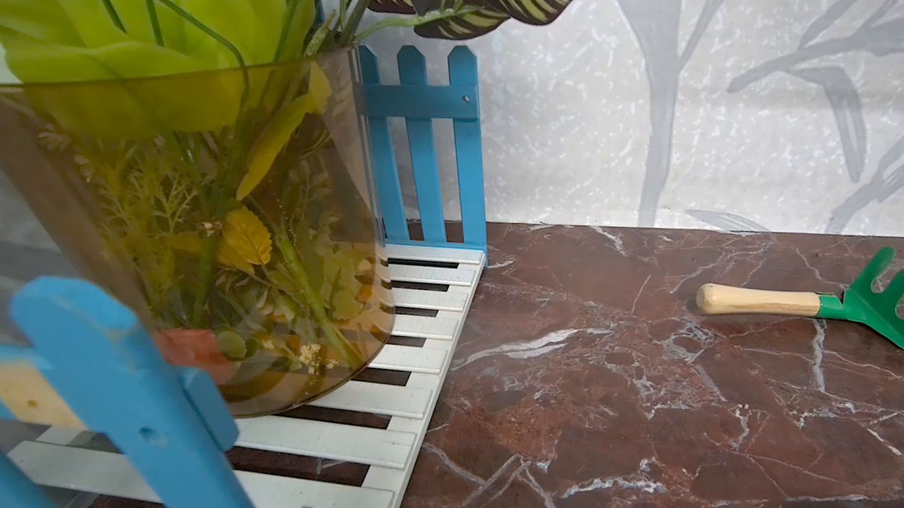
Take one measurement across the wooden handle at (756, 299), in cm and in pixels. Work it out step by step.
Real span ≈ 9.4 cm
Opposite edges: (696, 298), (819, 301)
Span in pixels = √((819 − 696)² + (301 − 298)²) = 123 px
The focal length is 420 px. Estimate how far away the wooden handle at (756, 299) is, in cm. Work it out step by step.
Distance = focal length × real span ÷ span in pixels = 420 × 9.4 ÷ 123 = 32.1 cm
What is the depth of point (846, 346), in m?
0.308
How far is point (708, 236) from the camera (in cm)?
43.4
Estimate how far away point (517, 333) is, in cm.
32.1
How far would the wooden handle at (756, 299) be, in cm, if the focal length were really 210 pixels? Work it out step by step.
Distance = focal length × real span ÷ span in pixels = 210 × 9.4 ÷ 123 = 16.0 cm
